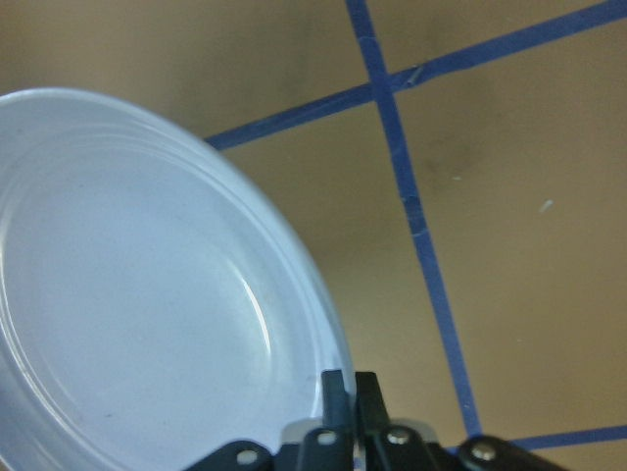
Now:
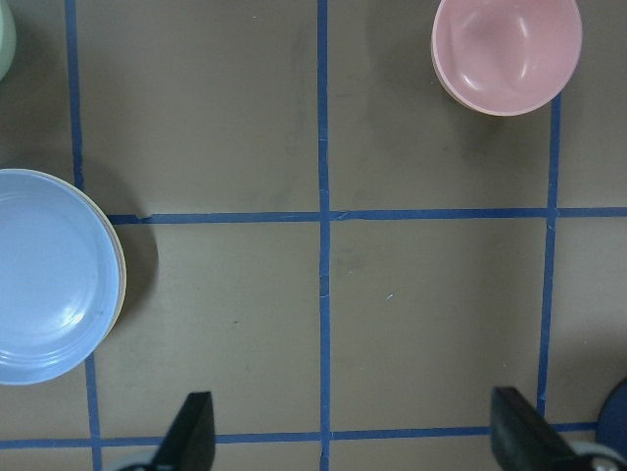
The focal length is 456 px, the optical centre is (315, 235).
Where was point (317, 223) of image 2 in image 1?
[372, 104]
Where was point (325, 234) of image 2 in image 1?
[392, 121]
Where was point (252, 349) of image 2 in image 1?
hidden
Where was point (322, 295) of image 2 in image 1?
[416, 232]
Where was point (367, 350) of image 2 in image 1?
[523, 308]
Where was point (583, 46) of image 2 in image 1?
out of view
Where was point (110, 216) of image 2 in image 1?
hidden
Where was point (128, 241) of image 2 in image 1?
hidden
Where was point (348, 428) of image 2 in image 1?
[515, 434]
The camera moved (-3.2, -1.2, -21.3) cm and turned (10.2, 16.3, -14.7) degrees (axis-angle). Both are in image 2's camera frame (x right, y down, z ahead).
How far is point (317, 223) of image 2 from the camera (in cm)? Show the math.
Same point in image 1: (372, 104)
Lens distortion: small
With the camera's turn undone = (372, 104) rotated by (-10.2, -16.3, 14.7) degrees = (263, 190)
Parallax in x = 263 - 317 = -54 px
Pixels from centre = 263 - 315 = -52 px
Depth = (focal length · move right - pixels from centre · move ahead) / parallax = (456 · (-3.2) - (-52) · (-21.3)) / (-54) = (-1459.2 - 1107.6) / (-54) = -2566.8 / (-54) = 47.5 cm
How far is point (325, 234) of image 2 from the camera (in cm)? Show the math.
Same point in image 1: (392, 121)
Lens distortion: small
With the camera's turn undone = (392, 121) rotated by (-10.2, -16.3, 14.7) degrees = (277, 211)
Parallax in x = 277 - 325 = -48 px
Pixels from centre = 277 - 315 = -38 px
Depth = (focal length · move right - pixels from centre · move ahead) / parallax = (456 · (-3.2) - (-38) · (-21.3)) / (-48) = (-1459.2 - 809.4) / (-48) = -2268.6 / (-48) = 47.3 cm
